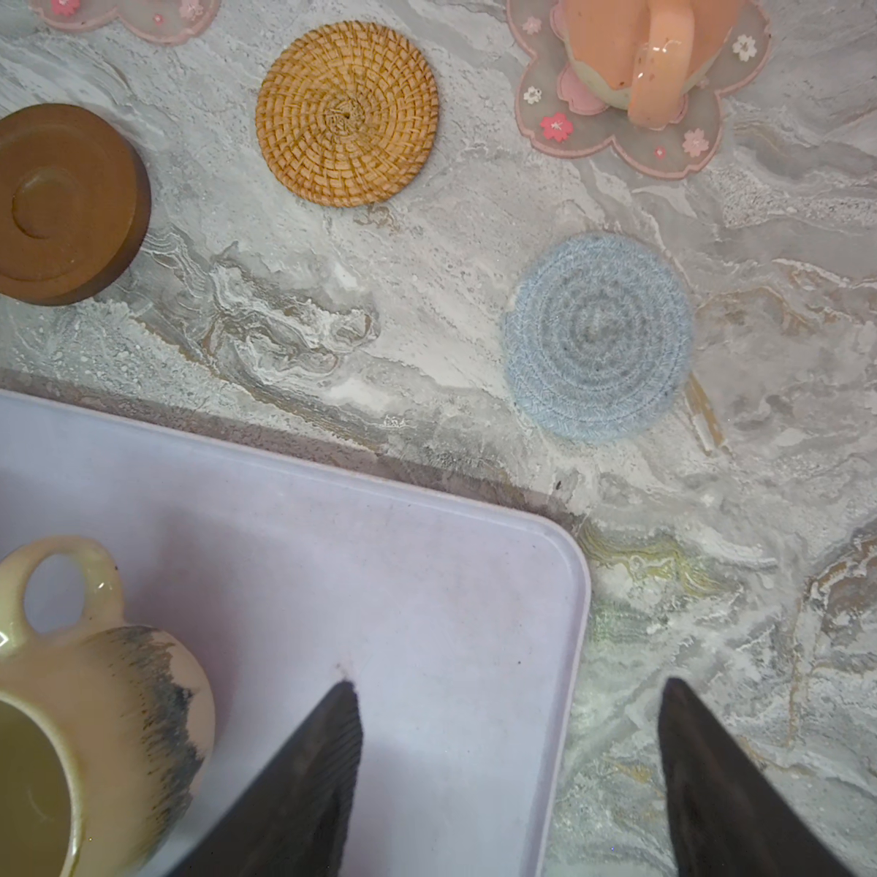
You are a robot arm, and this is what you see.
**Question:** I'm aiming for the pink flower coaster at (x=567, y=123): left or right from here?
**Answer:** Right

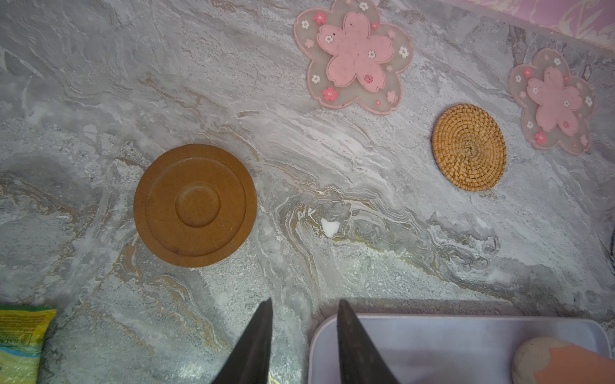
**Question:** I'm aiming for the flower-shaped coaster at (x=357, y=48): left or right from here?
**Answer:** Right

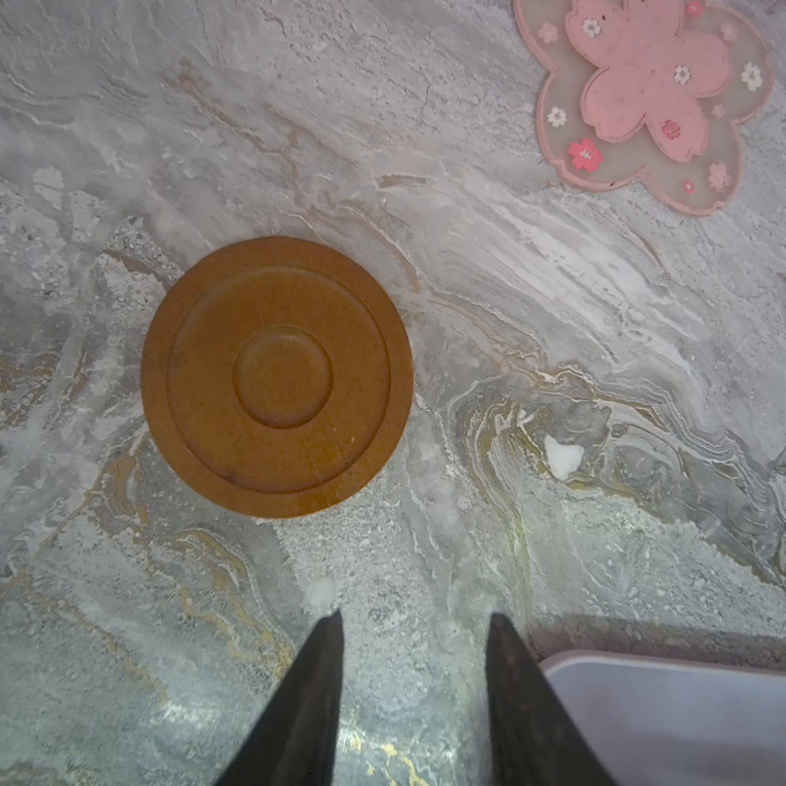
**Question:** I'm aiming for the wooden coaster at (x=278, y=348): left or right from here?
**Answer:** Left

